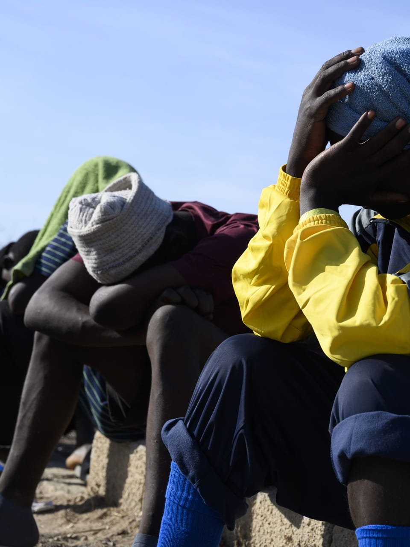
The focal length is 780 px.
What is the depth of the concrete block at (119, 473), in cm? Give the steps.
Edges: (138, 441), (137, 516)
True span ~ 34.2 cm
Apparent span = sqrt((138 - 137)**2 + (516 - 441)**2) = 75 px
Depth = focal length * true span / apparent span = 780 * 34.2 / 75 = 355.7 cm
